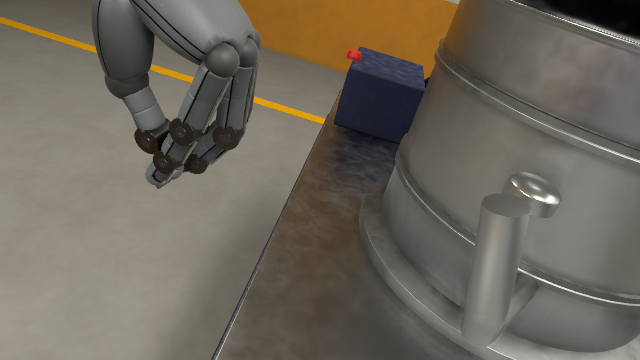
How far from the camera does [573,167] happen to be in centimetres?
94.3

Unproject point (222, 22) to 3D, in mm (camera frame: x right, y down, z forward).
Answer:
(-40, -65, 183)

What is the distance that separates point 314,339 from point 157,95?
11.330 ft

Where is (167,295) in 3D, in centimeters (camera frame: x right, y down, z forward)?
(-73.8, 55.9, 216.6)

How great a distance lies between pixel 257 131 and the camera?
389.0 centimetres

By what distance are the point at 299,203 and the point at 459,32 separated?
735 mm

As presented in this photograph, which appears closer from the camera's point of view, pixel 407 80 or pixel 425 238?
pixel 425 238

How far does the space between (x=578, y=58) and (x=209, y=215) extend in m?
2.270

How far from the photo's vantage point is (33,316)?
6.225 feet

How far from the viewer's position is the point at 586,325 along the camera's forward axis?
1.105 metres

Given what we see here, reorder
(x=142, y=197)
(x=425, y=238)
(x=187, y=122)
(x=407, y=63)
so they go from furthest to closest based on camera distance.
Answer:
1. (x=142, y=197)
2. (x=407, y=63)
3. (x=425, y=238)
4. (x=187, y=122)

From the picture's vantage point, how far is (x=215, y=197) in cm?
293.0

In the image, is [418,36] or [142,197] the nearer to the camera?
[142,197]

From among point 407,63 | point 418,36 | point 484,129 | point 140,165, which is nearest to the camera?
point 484,129

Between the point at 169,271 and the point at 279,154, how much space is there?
1.568 m

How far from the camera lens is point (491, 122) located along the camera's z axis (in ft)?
3.395

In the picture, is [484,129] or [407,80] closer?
[484,129]

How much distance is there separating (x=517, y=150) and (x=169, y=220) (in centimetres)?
212.0

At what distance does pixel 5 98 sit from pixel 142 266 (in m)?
2.039

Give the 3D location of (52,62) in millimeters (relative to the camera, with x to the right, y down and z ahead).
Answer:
(-2403, -1055, 4021)

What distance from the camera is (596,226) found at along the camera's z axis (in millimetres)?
971

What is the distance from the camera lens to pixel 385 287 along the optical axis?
1.281 meters

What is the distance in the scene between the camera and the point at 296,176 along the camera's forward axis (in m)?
3.415
